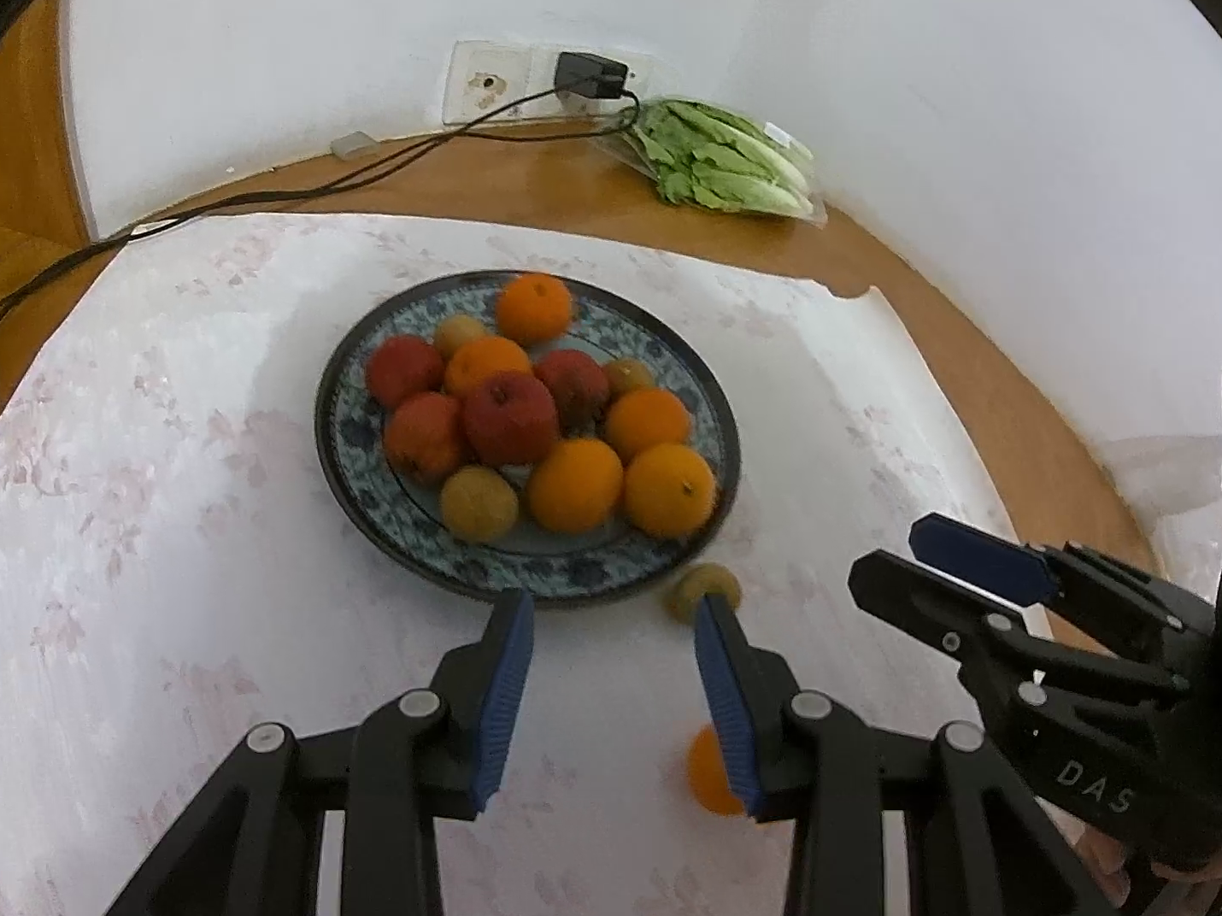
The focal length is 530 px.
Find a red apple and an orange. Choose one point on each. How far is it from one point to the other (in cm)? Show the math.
Red apple: pixel (510, 416), depth ≈ 16.4 cm
Orange: pixel (577, 485), depth ≈ 17.5 cm
Offset across the image ≈ 3.0 cm
Depth offset = 17.5 - 16.4 = 1.1 cm
Straight-line distance = √(offset across the image² + depth offset²) = √(3.0² + 1.1²) = 3.2 cm
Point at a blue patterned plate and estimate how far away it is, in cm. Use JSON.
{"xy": [610, 563], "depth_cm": 18.6}
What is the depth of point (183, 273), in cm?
22.0
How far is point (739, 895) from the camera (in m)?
0.133
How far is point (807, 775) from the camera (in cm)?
6.4
